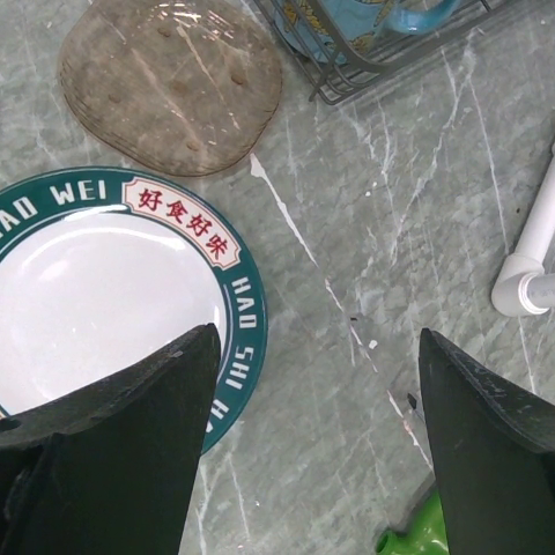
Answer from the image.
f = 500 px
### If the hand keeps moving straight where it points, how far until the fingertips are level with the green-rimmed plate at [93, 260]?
0.130 metres

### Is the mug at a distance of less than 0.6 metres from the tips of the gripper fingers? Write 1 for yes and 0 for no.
1

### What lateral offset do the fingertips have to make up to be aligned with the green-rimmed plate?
0.154 metres to the left

